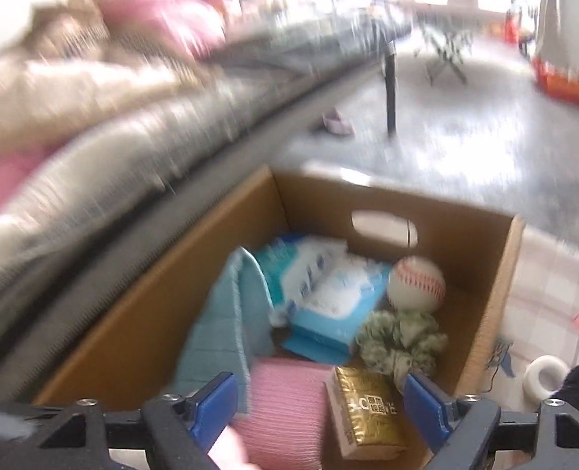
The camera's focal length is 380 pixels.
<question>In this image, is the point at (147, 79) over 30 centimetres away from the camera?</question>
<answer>Yes.</answer>
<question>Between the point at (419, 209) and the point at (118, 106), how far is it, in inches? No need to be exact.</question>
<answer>22 inches.</answer>
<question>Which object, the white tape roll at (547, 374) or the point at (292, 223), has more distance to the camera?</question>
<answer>The point at (292, 223).</answer>
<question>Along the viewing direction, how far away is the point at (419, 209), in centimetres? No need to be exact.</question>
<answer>36 centimetres.</answer>
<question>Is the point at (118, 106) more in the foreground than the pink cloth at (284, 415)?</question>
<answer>No.</answer>
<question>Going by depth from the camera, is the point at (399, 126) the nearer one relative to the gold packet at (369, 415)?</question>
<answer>No.</answer>
